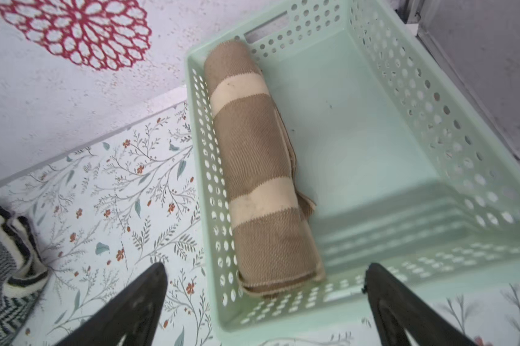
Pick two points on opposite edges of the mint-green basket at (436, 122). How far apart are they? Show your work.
Real span ≈ 25.9 cm
Edge pixels: (196, 179), (488, 125)
Apparent span = sqrt((488 - 196)^2 + (179 - 125)^2) = 297 px
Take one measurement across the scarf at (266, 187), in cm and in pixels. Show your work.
Real span ≈ 29.2 cm
Edge pixels: (243, 42), (283, 291)
Apparent span = sqrt((283 - 243)^2 + (291 - 42)^2) = 252 px
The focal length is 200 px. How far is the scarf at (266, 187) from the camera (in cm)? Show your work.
Depth = focal length * real span / apparent span = 200 * 29.2 / 252 = 23.2 cm
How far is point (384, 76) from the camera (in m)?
0.262
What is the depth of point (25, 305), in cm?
33.3
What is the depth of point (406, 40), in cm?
19.9
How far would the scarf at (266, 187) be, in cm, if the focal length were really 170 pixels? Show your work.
Depth = focal length * real span / apparent span = 170 * 29.2 / 252 = 19.7 cm
